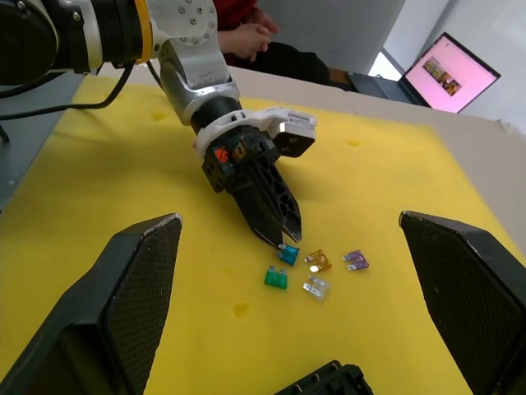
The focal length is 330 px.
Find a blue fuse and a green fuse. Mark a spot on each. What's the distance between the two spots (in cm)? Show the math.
Blue fuse: pixel (288, 253), depth ~ 26.9 cm
Green fuse: pixel (274, 279), depth ~ 25.4 cm
Gap across the image ~ 2.1 cm
Depth gap = 26.9 - 25.4 = 1.5 cm
Distance = sqrt(gap across the image**2 + depth gap**2) = sqrt(2.1**2 + 1.5**2) = 2.6 cm
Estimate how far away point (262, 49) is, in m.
0.953
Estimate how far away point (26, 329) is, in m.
0.197
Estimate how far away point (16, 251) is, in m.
0.227
